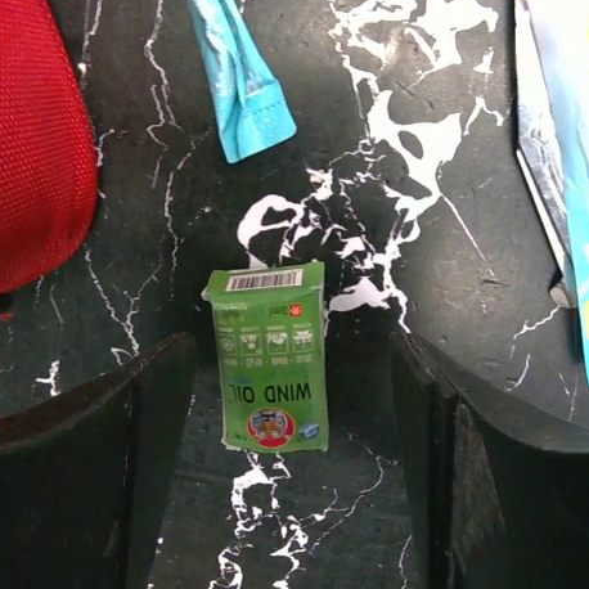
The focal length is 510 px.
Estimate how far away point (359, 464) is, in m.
0.187
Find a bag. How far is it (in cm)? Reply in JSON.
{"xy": [3, 189], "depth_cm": 10.6}
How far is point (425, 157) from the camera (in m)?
0.148
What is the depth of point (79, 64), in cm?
14.3
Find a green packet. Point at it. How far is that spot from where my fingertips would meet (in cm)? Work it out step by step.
Where the fingertips would meet: pixel (292, 342), depth ≈ 14.9 cm
Green packet: pixel (269, 311), depth ≈ 14.4 cm
Forward = object depth - fingertip depth = 14.4 - 14.9 = -0.5 cm
Right of the fingertips ≈ -0.6 cm
Down from the fingertips ≈ -0.9 cm
Straight-line distance = √(forward² + right² + down²) = √((-0.5)² + (-0.6)² + (-0.9)²) = 1.2 cm
